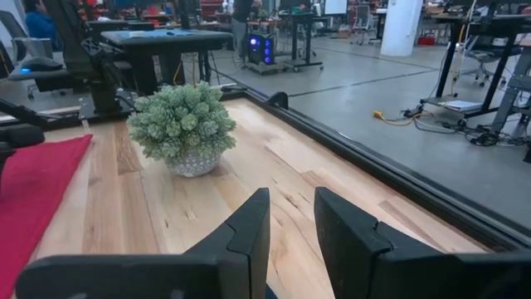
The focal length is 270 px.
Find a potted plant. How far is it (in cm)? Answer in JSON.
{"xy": [181, 124], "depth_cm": 35.5}
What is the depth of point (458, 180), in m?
1.845
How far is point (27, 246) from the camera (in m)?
0.303
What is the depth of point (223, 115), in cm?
39.8
